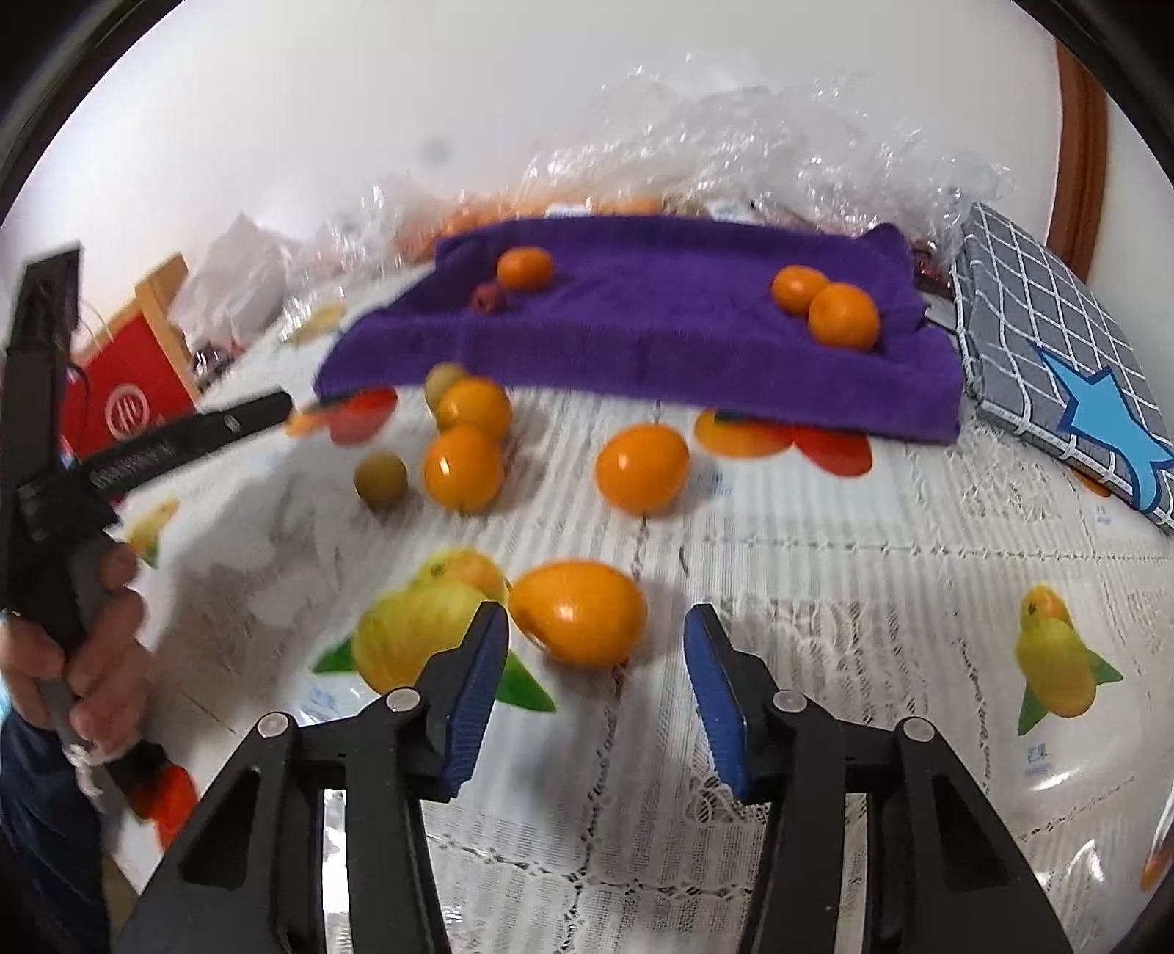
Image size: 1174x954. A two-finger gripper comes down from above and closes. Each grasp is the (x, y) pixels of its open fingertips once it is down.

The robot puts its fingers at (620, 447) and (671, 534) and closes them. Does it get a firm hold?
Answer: Yes

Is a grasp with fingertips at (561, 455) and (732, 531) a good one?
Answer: Yes

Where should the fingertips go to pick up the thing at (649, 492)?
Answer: [[577, 509], [705, 465]]

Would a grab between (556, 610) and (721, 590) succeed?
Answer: No

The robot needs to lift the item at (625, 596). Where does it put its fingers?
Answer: [[474, 660], [685, 576]]

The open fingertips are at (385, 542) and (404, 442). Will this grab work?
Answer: Yes

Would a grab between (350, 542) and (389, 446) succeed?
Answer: Yes

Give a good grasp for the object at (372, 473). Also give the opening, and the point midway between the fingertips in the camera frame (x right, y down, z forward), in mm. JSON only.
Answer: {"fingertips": [[389, 449], [389, 536]], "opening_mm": 55, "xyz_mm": [-91, -4, 184]}

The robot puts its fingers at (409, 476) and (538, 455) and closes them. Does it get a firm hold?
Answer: Yes

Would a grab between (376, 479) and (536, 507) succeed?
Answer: No

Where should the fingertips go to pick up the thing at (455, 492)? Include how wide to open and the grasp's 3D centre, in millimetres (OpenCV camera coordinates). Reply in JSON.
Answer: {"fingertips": [[419, 465], [535, 448]], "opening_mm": 53, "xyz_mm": [-52, -18, 188]}

